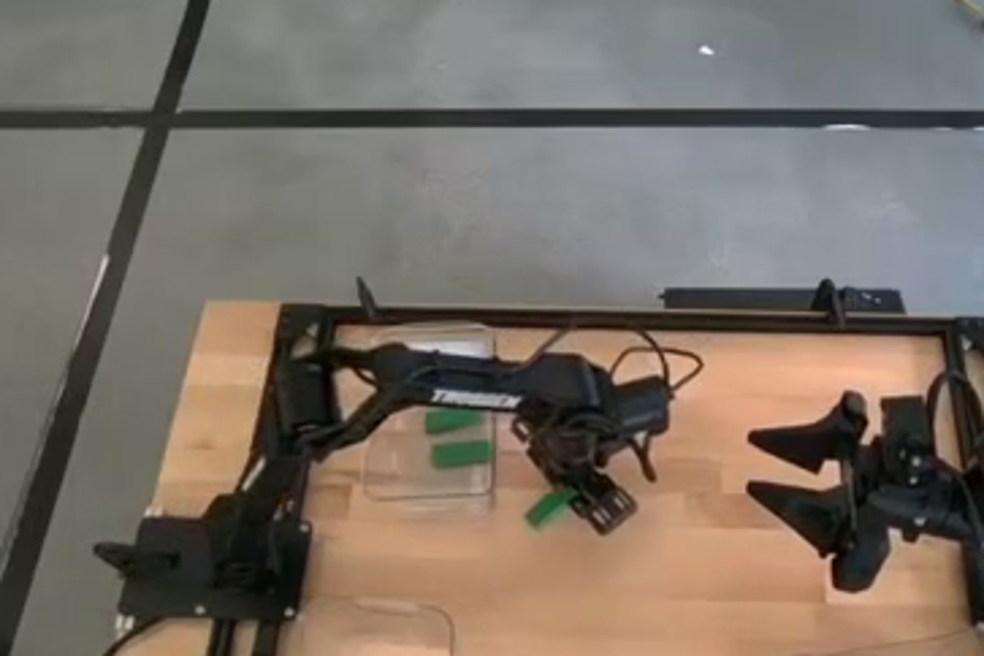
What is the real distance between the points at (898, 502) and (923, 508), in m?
0.020
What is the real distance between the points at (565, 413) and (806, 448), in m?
0.244
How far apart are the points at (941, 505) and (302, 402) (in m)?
0.529
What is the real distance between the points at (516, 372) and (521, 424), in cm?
21.6
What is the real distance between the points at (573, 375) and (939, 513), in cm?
36.6
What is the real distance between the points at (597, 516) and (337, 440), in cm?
33.2
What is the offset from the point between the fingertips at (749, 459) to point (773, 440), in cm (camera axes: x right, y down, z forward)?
2.4, -1.6, 2.3
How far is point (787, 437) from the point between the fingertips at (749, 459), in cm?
4.4
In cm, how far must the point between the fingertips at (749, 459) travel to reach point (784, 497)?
5.0
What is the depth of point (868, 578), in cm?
62.9
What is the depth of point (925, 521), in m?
0.673
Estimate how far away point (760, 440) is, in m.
0.715
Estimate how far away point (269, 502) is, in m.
0.854
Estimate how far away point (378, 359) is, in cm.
74.6
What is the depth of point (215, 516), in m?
0.925
